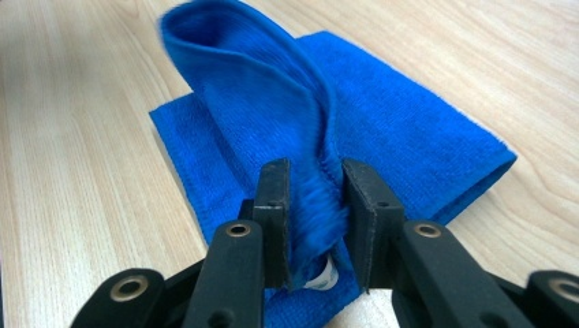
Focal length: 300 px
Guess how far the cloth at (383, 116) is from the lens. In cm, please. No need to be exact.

Somewhere near 15 centimetres.

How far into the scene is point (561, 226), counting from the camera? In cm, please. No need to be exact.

Maybe 14 centimetres.

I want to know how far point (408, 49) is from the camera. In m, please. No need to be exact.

0.22 metres or so.

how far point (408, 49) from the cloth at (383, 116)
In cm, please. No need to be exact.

Straight line: 10 centimetres.

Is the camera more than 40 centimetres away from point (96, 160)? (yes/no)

no

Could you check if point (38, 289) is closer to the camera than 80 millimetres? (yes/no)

no

